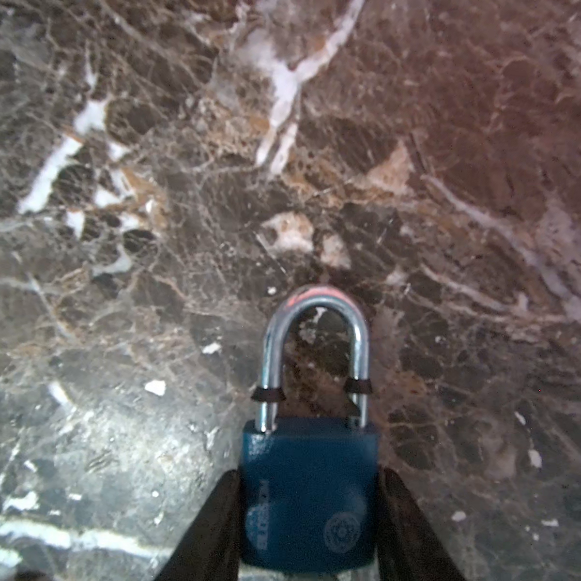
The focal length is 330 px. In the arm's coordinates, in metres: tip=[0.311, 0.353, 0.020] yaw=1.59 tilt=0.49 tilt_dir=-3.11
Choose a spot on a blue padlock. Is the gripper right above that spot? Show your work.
Blue padlock: pixel (310, 502)
Where the gripper would land: (301, 487)
Offset right in the image ≈ 0.002 m
Offset up in the image ≈ 0.002 m
Image right, in the arm's axes = (cos(yaw), sin(yaw)) = (cos(1.59), sin(1.59)) = (-0.019, 1.000)
Image up, in the arm's axes = (-sin(yaw), cos(yaw)) = (-1.000, -0.019)
Move = offset right * image right + offset up * image up = 0.002 * (-0.019, 1.000) + 0.002 * (-1.000, -0.019) = (-0.002, 0.002) m
New position = tip + move = (0.311, 0.353) + (-0.002, 0.002) = (0.309, 0.355) m
Length of the move = sqrt((-0.002)^2 + 0.002^2) = 0.003 m
Lined up (within 0.02 m)? 0.003 < 0.02, so yes
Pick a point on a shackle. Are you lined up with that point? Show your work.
Shackle: pixel (271, 362)
Where the gripper would land: (301, 487)
Offset right in the image ≈ -0.007 m
Offset up in the image ≈ 0.035 m
Image right, in the arm's axes = (cos(yaw), sin(yaw)) = (cos(1.59), sin(1.59)) = (-0.019, 1.000)
Image up, in the arm's axes = (-sin(yaw), cos(yaw)) = (-1.000, -0.019)
Move = offset right * image right + offset up * image up = -0.007 * (-0.019, 1.000) + 0.035 * (-1.000, -0.019) = (-0.035, -0.008) m
New position = tip + move = (0.311, 0.353) + (-0.035, -0.008) = (0.276, 0.345) m
Length of the move = sqrt((-0.035)^2 + (-0.008)^2) = 0.036 m
Lined up (within 0.02 m)? 0.036 >= 0.02, so no
